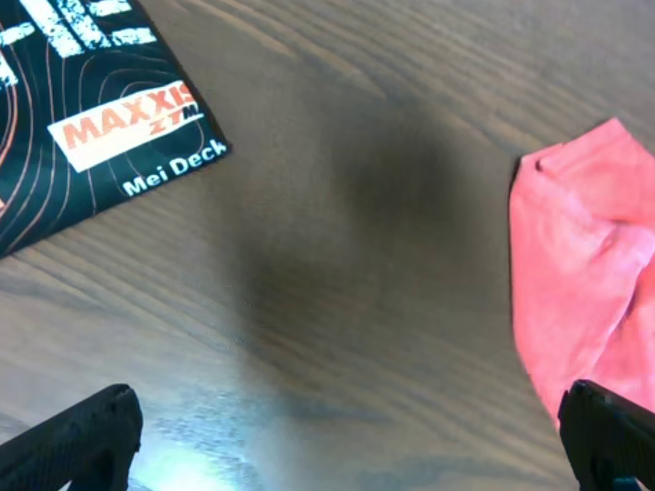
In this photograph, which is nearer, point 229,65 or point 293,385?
point 293,385

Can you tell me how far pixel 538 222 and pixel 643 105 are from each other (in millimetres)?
132

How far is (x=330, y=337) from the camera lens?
0.246 m

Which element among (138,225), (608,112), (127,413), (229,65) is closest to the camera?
(127,413)

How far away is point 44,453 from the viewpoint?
6.9cm

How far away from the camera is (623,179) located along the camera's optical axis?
0.290 meters

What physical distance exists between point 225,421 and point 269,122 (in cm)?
17.0

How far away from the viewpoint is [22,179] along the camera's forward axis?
0.216 metres

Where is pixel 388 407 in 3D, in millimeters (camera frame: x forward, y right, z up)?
(239, 33, -87)

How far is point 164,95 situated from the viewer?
245 millimetres

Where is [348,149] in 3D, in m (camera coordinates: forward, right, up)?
(0.274, 0.013, 0.059)

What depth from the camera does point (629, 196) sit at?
28.8cm

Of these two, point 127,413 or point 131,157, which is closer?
point 127,413

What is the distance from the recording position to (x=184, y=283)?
24.4 centimetres

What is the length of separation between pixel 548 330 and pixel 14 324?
0.290m

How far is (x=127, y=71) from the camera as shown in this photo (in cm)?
24.3

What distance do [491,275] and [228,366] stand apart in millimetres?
159

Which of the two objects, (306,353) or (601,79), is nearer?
(306,353)

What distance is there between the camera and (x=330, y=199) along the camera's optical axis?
0.870ft

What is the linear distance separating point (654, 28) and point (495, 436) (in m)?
0.327

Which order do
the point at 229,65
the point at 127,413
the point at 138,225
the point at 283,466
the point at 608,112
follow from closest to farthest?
the point at 127,413
the point at 283,466
the point at 138,225
the point at 229,65
the point at 608,112

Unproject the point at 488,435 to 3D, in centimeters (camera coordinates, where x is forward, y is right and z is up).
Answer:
(24.1, 8.9, -10.5)
